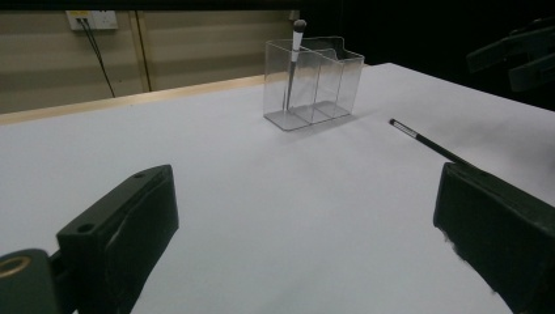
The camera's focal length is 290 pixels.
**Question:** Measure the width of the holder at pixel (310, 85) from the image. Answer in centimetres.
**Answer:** It measures about 13.0 centimetres.

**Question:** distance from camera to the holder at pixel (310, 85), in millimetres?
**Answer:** 348 millimetres or so.

